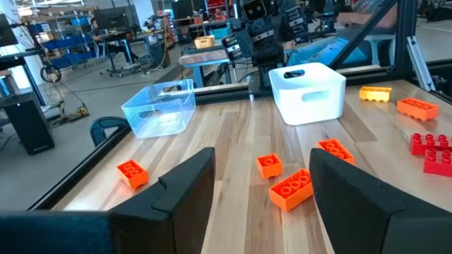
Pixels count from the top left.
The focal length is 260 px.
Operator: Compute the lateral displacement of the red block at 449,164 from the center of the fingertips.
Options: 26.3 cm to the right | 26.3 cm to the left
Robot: 26.3 cm to the right
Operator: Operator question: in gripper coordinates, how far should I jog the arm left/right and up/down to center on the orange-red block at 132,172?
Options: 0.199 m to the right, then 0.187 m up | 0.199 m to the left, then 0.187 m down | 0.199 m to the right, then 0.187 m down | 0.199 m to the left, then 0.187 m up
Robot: 0.199 m to the left, then 0.187 m down
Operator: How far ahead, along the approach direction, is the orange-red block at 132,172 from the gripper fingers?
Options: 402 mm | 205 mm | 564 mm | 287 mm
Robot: 287 mm
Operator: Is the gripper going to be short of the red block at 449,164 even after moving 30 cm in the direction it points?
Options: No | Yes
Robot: No
